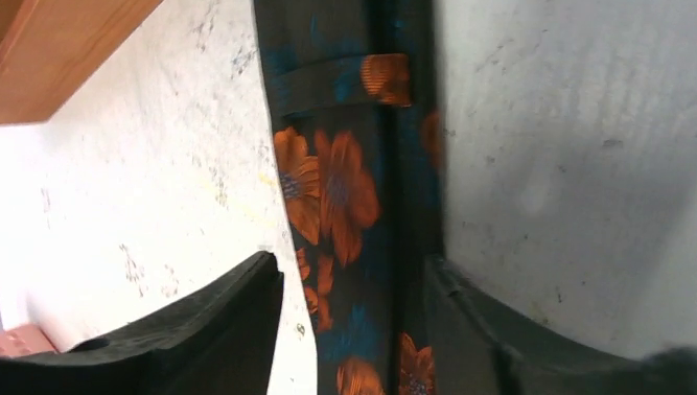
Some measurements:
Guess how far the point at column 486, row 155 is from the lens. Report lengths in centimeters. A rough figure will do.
13
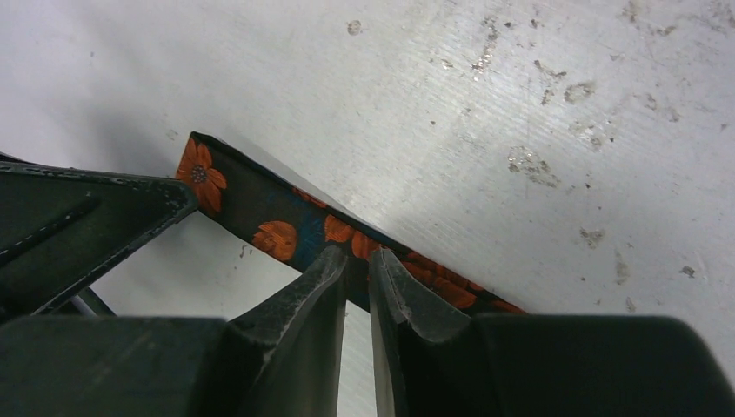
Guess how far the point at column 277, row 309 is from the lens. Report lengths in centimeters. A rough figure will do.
8
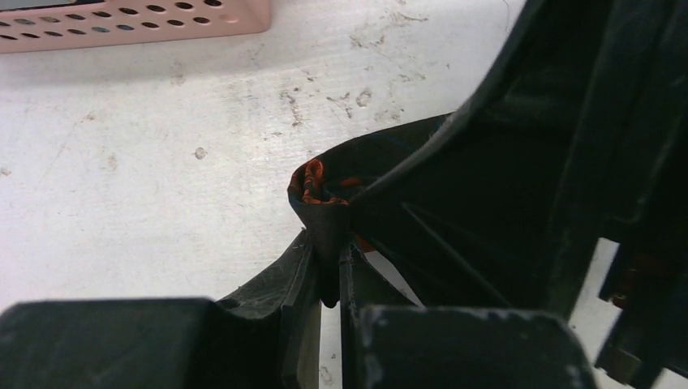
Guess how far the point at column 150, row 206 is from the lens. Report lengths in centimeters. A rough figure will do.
21
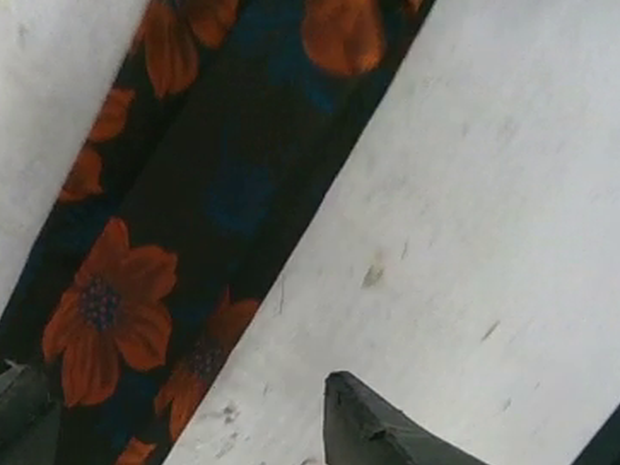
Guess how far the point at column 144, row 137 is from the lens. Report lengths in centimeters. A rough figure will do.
17
